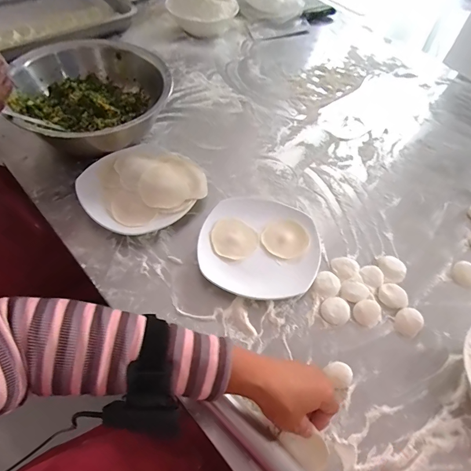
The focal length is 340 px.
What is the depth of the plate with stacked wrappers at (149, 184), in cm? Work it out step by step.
Edge pixels: (75, 189), (208, 189)
Real size ~ 21.7 cm
Size in the image = 208 - 75 = 133 px
Distance from the camera = focal length * real size / size in the image = 340 * 21.7 / 133 = 55.5 cm
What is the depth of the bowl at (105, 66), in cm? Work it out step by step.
Edge pixels: (3, 109), (163, 108)
Real size ~ 28.5 cm
Size in the image = sqrt((163 - 3)**2 + (109 - 108)**2) = 160 px
Distance from the camera = focal length * real size / size in the image = 340 * 28.5 / 160 = 60.6 cm
